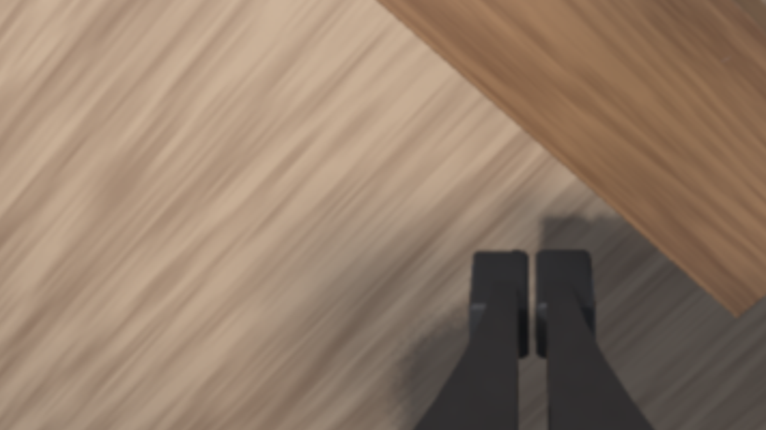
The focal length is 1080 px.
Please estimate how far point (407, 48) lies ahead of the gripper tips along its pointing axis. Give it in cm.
4.0 cm
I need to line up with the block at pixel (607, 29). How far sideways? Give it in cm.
right: 1.1 cm
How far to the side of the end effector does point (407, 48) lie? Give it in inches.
left: 1.0 in
